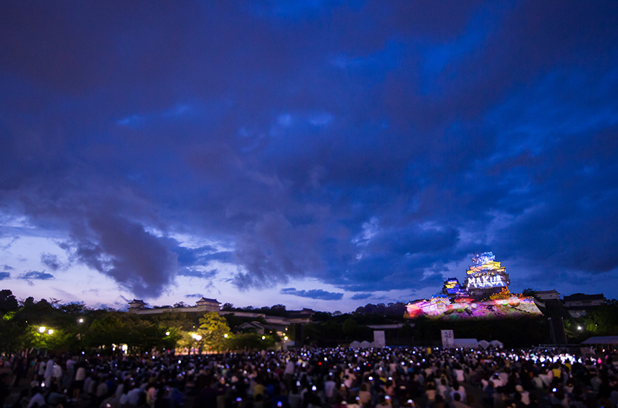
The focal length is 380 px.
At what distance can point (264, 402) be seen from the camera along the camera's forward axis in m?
11.8

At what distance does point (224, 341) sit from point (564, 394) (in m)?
38.7

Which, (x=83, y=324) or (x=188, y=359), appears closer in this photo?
(x=188, y=359)

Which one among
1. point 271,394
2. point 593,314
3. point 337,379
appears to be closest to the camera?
point 271,394

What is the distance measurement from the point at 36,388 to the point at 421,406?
43.0ft

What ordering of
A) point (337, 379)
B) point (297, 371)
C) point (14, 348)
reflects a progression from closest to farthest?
point (337, 379) < point (297, 371) < point (14, 348)

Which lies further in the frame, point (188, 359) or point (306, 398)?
point (188, 359)

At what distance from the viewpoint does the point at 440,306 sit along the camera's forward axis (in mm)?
79815

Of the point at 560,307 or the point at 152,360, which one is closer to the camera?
the point at 152,360

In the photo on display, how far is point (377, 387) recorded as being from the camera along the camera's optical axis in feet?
44.9

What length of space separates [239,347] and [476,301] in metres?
55.6

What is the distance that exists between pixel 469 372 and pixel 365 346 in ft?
88.2

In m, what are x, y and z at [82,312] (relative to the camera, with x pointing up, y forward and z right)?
(-13.23, 45.68, -27.65)

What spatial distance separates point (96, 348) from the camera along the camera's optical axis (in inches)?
1367

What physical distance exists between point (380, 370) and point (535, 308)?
6682cm

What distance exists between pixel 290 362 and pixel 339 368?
2.72 metres

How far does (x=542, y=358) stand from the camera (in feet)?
91.9

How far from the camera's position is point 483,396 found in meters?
16.7

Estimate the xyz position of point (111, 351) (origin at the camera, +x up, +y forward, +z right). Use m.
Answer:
(-13.63, 34.65, -18.28)

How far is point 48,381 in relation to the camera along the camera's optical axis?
612 inches

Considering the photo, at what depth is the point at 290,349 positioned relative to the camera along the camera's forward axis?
48668mm

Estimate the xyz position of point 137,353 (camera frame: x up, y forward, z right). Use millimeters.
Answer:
(-14351, 35840, -16426)

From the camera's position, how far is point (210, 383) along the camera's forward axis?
47.3 ft
